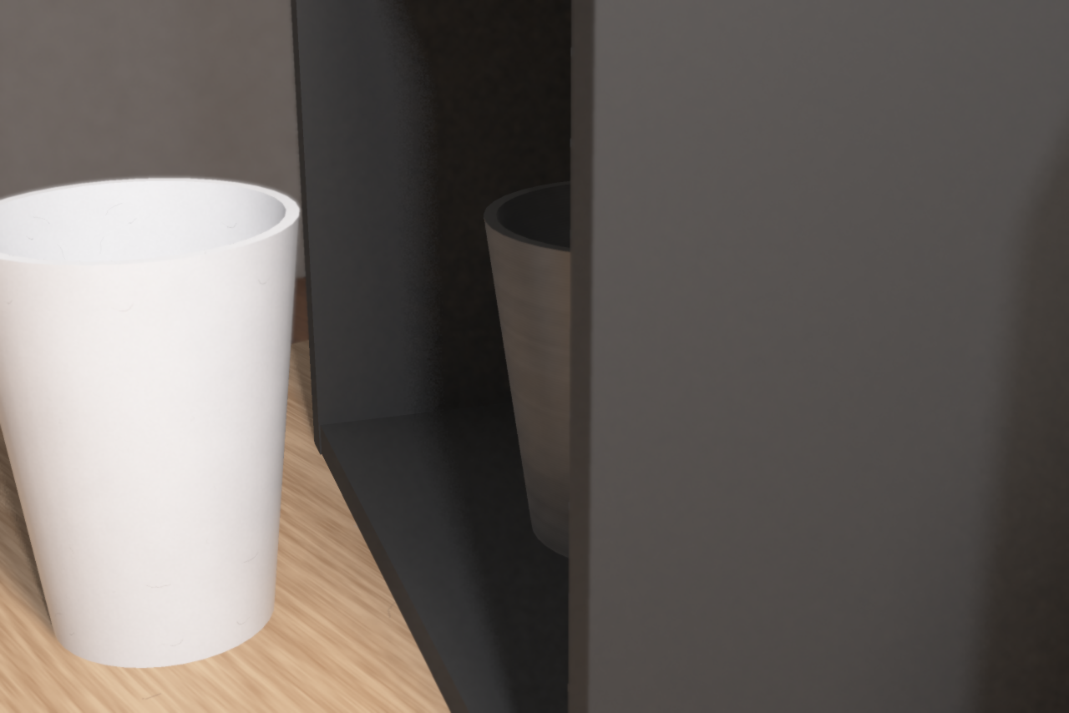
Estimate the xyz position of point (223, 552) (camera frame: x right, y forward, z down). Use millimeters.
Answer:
(-70, 359, 44)

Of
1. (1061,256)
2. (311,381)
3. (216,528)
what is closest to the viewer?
(1061,256)

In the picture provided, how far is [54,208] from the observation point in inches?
14.92

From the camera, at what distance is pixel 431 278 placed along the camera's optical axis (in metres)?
0.471

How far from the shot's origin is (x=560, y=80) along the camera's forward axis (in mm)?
464

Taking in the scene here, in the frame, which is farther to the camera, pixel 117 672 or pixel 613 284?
pixel 117 672

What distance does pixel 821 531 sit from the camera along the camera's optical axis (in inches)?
9.89

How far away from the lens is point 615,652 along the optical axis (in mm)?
247

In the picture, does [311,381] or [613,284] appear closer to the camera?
[613,284]

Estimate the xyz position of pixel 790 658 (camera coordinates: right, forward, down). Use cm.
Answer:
(4.1, 25.7, 4.8)

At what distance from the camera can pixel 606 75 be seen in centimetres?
21.6

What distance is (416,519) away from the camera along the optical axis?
0.415 meters

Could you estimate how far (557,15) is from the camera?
45.7 centimetres

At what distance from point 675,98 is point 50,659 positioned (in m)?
0.223

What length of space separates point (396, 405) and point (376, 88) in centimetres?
9.5

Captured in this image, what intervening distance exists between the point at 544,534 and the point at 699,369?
0.171 metres

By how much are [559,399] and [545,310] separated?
2.3cm
